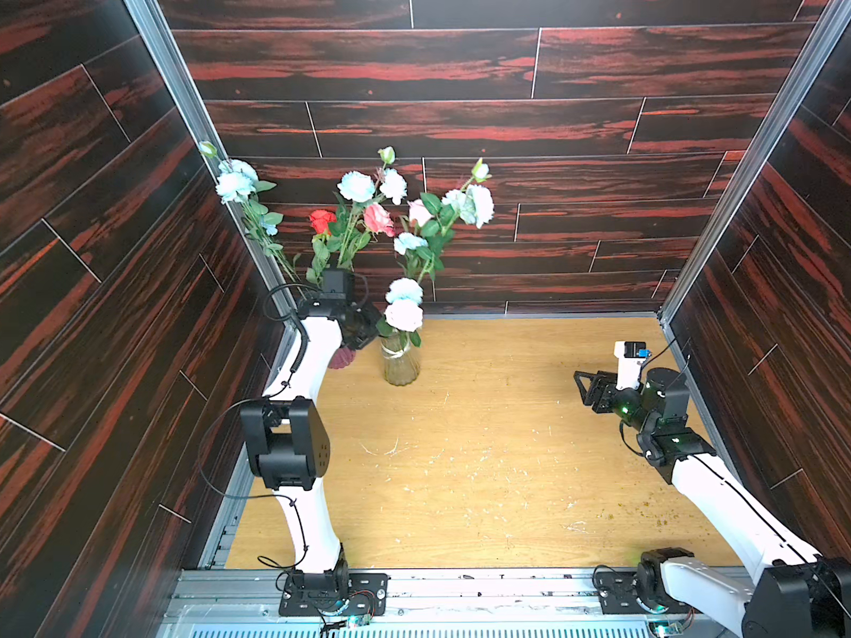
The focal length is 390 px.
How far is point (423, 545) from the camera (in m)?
0.81
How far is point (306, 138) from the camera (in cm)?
83.9
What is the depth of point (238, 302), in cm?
96.5
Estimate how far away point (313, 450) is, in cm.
52.4
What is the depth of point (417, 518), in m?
0.85
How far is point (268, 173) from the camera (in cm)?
90.2
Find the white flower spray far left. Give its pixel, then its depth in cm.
(236, 181), 80.7 cm
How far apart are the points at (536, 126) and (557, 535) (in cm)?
86.1
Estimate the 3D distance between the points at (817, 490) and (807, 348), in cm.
26.9
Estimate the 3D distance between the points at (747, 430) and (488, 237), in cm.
78.2
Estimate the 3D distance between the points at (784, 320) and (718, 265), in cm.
26.3
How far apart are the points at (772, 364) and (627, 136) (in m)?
0.57
